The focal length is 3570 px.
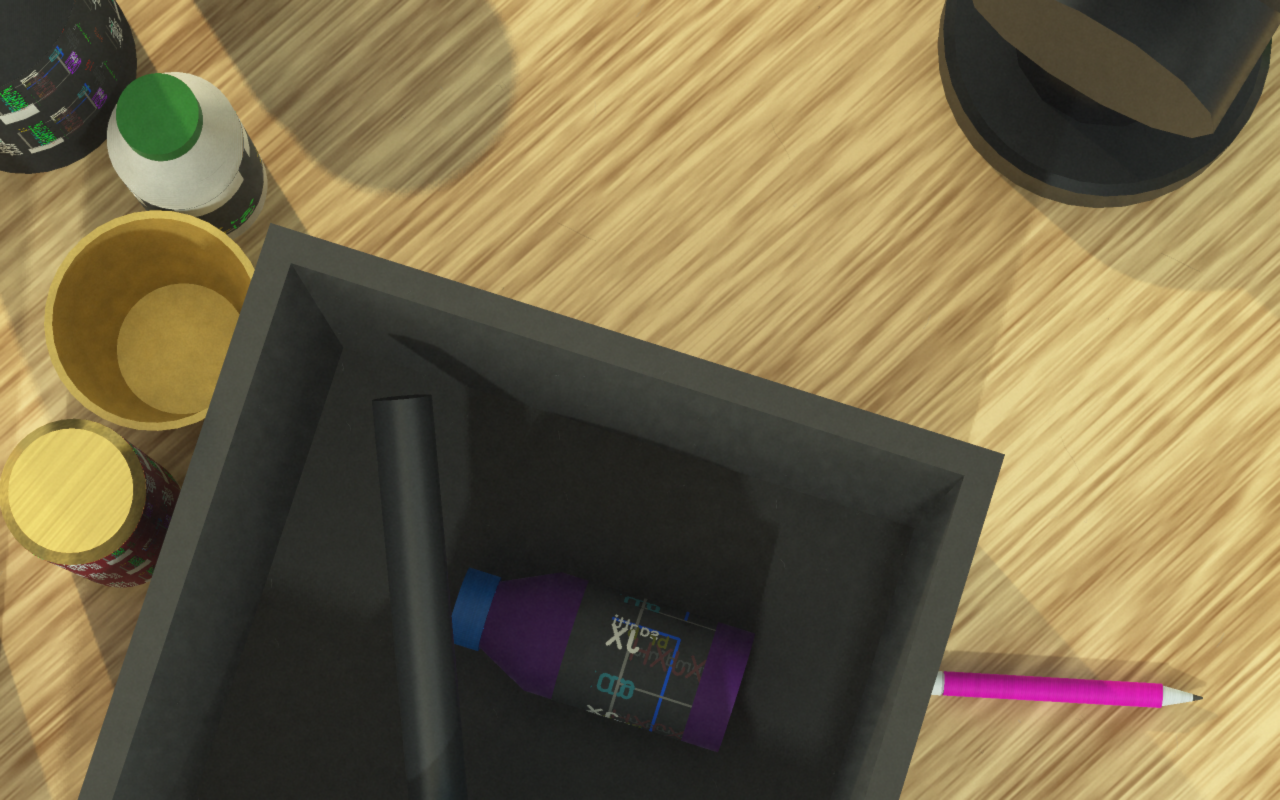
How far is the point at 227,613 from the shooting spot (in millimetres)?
1326

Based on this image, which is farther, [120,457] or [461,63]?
[461,63]

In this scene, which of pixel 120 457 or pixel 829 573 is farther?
pixel 829 573

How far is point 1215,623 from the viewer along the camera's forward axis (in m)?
1.41

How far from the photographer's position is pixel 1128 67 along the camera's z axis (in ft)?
4.01

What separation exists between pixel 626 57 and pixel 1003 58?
0.501ft

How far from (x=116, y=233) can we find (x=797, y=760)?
0.34 m

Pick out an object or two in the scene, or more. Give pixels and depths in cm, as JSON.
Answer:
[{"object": "bottle", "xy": [187, 151], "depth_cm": 129.8}, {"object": "can", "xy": [88, 502], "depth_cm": 128.3}]

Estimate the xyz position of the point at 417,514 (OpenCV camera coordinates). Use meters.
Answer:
(-0.081, 0.042, 1.296)

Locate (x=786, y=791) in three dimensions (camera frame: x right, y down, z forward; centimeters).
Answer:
(5.8, 15.4, 140.1)

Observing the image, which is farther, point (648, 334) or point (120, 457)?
point (648, 334)

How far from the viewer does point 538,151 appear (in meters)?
1.43

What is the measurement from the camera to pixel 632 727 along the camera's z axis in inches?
55.28

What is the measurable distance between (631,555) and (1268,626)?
25.4 cm

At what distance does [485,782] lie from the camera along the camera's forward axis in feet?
4.60

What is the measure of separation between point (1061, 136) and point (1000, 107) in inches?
1.04

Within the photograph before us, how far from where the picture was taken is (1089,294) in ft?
4.68

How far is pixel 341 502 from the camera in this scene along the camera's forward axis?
1414 mm
